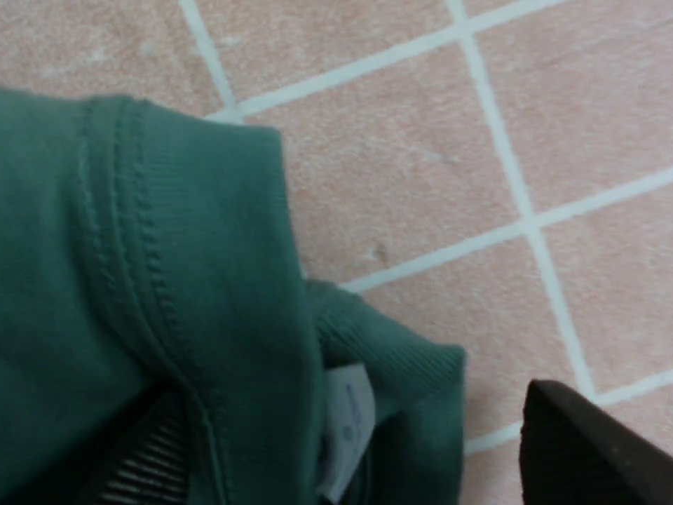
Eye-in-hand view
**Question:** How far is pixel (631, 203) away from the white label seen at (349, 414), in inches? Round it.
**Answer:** about 3 in

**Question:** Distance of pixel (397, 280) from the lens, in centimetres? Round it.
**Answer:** about 13 cm

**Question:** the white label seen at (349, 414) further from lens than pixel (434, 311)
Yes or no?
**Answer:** no

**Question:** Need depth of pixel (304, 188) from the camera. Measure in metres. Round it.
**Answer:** about 0.12 m

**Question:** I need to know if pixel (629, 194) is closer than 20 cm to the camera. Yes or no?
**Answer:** yes

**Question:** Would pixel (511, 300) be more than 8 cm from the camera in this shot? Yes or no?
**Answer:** yes

